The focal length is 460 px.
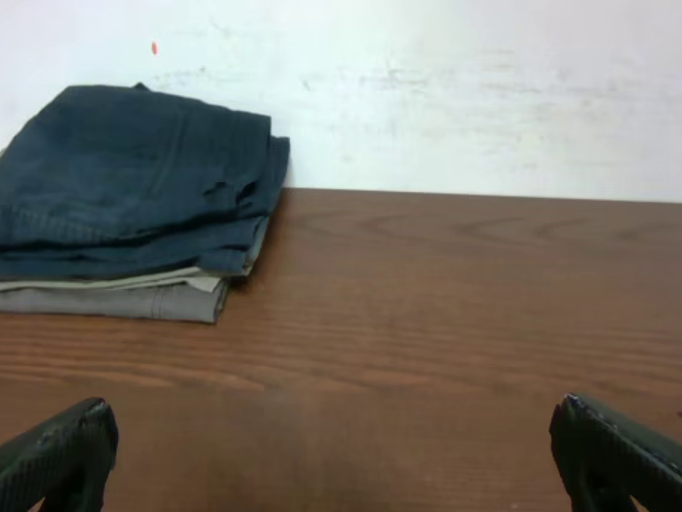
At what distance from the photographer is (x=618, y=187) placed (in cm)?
60.8

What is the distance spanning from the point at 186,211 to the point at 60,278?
4.30 inches

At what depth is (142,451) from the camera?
270 millimetres

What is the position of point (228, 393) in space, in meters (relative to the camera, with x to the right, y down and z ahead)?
(-0.077, 0.093, 0.312)

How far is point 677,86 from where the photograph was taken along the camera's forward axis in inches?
21.27

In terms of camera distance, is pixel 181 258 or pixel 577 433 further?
pixel 181 258

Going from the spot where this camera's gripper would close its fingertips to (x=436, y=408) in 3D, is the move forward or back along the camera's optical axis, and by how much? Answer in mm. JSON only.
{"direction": "forward", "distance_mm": 216}

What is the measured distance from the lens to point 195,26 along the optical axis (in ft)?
1.642

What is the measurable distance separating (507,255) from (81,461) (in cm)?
47.2

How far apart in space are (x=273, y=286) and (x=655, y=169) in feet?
1.702

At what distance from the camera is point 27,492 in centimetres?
6.9

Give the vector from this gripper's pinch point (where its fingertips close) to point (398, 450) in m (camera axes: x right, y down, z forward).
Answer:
(0.037, 0.085, 0.187)

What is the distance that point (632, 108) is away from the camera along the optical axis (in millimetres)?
554

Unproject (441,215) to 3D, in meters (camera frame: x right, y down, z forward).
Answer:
(0.122, -0.050, 0.567)

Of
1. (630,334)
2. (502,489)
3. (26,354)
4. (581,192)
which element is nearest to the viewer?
(502,489)

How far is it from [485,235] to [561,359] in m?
0.200

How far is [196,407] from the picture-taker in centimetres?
30.0

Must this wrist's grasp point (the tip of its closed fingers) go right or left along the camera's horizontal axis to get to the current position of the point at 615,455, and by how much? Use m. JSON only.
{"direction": "right", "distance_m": 0.046}

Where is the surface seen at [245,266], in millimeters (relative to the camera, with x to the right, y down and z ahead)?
(-80, 9, 385)

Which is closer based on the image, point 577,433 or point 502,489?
point 577,433

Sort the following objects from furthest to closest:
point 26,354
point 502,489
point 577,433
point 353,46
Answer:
point 353,46, point 26,354, point 502,489, point 577,433

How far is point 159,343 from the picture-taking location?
1.144ft

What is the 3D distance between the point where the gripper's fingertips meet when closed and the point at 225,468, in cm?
20.2

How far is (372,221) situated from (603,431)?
0.468 m

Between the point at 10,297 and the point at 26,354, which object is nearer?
the point at 26,354

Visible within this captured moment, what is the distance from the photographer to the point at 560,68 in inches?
20.80

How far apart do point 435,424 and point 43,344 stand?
29.0 cm
